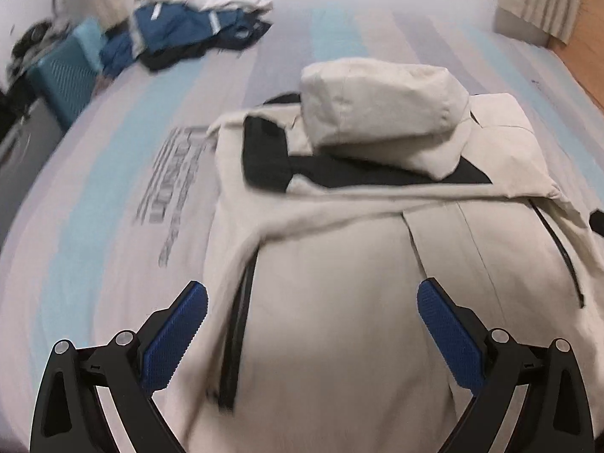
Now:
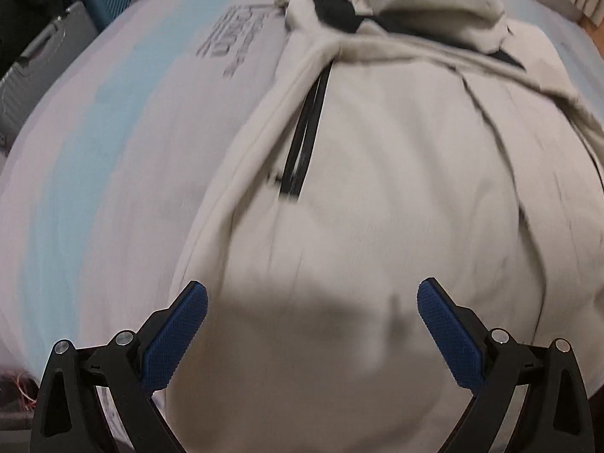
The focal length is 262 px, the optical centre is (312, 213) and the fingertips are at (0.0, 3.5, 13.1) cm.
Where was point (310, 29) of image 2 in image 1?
[234, 200]
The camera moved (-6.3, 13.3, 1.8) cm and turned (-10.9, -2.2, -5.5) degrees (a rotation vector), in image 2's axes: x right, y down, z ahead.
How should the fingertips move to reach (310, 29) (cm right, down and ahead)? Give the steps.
In image 1: (234, 200)
Lens distortion: too large to triangulate
Depth ≈ 23.7 cm
Right of the camera ≈ -0.2 cm
Down from the camera ≈ -20.3 cm
From the fingertips = (right, down, depth) - fingertips = (-0.2, -20.3, 23.7) - (0.0, 3.5, 13.1) = (-0.2, -23.8, 10.6) cm
Would the fingertips close on that exact spot? no
